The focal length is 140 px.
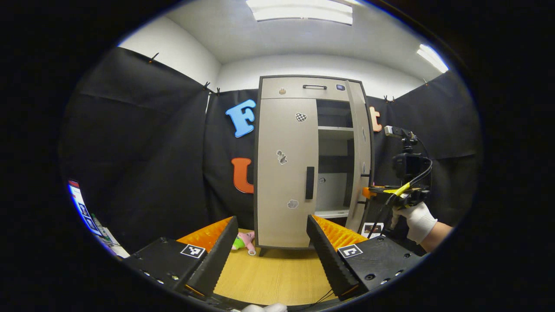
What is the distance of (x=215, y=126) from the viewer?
1.038 meters

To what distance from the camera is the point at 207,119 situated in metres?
1.035

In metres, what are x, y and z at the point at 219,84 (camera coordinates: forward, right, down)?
(1.409, -0.711, -1.054)

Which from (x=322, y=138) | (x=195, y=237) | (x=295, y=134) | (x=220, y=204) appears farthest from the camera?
(x=220, y=204)

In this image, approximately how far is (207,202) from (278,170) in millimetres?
810

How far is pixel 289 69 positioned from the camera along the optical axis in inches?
51.45

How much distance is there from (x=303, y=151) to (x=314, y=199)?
23.0 centimetres

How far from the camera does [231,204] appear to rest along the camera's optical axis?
1.019m

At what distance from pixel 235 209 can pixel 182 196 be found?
1.440 feet

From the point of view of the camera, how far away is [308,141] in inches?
21.24

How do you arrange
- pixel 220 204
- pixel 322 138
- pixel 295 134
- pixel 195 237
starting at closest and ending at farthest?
pixel 195 237, pixel 295 134, pixel 322 138, pixel 220 204

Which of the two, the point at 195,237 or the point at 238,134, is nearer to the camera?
the point at 195,237

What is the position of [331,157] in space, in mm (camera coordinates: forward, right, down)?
(812, 343, -1)

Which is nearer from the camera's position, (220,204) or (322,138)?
(322,138)

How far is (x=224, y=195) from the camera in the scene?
3.342 feet

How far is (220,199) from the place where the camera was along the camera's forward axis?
1018 millimetres

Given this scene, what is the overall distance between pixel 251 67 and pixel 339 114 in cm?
135.8

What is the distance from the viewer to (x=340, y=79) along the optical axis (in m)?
0.528

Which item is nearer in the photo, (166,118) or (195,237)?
(195,237)

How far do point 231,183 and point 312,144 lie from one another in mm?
746

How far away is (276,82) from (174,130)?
731 mm

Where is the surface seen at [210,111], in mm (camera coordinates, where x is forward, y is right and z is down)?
(1041, -563, -461)

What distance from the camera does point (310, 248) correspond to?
542mm
